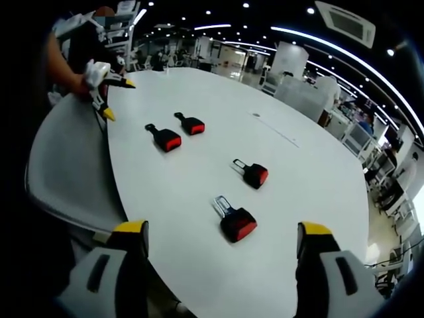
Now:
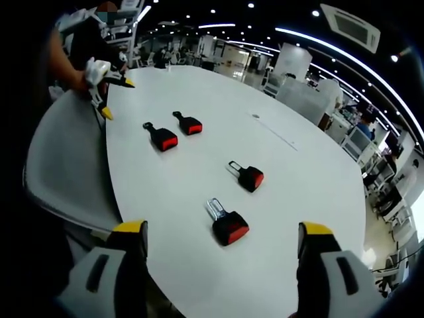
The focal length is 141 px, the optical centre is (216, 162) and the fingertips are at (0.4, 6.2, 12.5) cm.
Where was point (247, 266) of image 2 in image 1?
[256, 262]
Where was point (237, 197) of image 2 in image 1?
[243, 194]
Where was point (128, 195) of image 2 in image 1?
[131, 195]
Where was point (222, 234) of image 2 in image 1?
[231, 231]
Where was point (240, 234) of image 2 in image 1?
[248, 230]
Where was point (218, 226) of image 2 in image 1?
[226, 224]
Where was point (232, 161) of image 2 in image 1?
[236, 159]
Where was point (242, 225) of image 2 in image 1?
[250, 221]
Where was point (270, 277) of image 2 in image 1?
[279, 273]
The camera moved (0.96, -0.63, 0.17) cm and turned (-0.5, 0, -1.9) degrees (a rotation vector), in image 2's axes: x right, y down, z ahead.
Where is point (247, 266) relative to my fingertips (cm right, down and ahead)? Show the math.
Same point in image 1: (256, 262)
Lens distortion: too large to triangulate
Depth ≈ 18.1 cm
Right of the camera ≈ 5.0 cm
Down from the camera ≈ 17.1 cm
Offset = (right, down, depth) - fingertips = (5.0, 17.1, 18.1) - (0.4, 6.2, 12.5) = (4.6, 10.9, 5.6) cm
Is that point where the fingertips would close? no
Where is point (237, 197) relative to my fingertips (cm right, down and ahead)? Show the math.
Same point in image 1: (243, 194)
Lens distortion: small
Corrected for the turn = (243, 194) rotated by (0.5, 0, 1.9) degrees = (242, 194)
Disparity in x = 242 - 237 = 5 px, too small to triangulate
Depth ≈ 27.9 cm
Right of the camera ≈ 4.2 cm
Down from the camera ≈ 7.2 cm
Offset = (right, down, depth) - fingertips = (4.2, 7.2, 27.9) - (0.4, 6.2, 12.5) = (3.8, 1.0, 15.4) cm
Is that point where the fingertips would close? no
